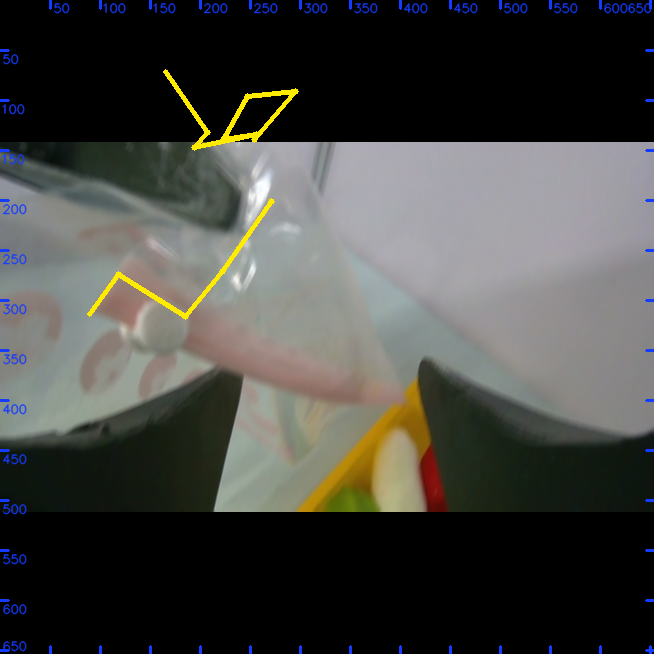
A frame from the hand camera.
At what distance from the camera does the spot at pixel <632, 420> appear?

52.8 centimeters

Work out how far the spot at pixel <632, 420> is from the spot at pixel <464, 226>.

42.6 centimeters

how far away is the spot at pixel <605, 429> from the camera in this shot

55.7 centimeters

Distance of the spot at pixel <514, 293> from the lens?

60.2 centimeters

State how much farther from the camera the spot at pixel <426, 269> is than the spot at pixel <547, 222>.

18.6 centimeters

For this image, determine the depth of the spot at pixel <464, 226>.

63.3 centimeters

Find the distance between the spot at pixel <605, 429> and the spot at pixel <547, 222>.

36.3 centimeters

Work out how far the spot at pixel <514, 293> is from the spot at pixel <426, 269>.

18.4 centimeters

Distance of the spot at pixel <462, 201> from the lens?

62.3 centimeters

